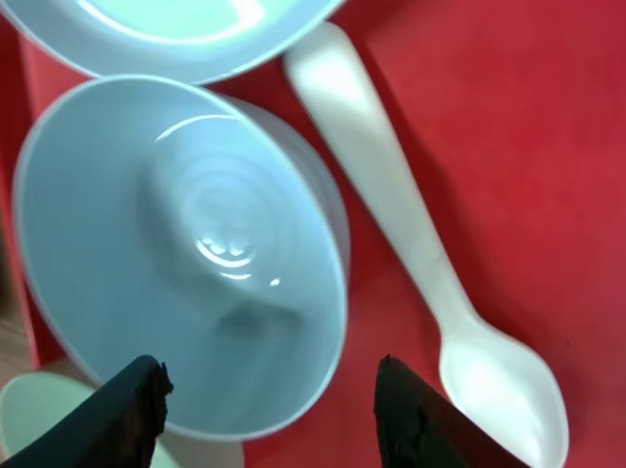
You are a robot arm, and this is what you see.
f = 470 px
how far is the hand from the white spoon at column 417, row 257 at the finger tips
~7.2 centimeters

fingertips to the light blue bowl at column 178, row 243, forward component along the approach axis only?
~9.9 centimeters

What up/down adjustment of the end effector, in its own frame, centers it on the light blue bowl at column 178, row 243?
Down: 2.4 centimeters

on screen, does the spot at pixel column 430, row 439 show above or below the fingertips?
Below

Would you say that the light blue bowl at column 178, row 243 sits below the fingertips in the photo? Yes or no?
No

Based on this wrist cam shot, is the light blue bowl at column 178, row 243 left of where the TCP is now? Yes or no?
Yes

